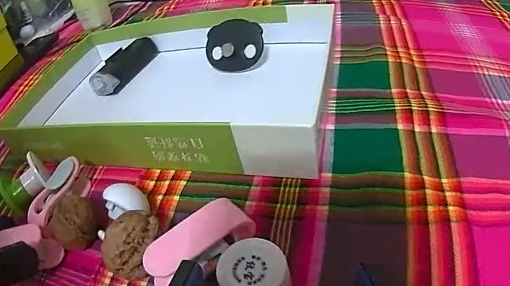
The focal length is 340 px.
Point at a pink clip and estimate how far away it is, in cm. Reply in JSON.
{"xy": [220, 219], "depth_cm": 13.6}
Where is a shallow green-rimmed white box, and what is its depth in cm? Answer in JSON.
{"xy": [279, 129], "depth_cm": 15.0}
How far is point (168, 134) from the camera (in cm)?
16.6
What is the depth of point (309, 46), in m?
0.255
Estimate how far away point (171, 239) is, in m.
0.130
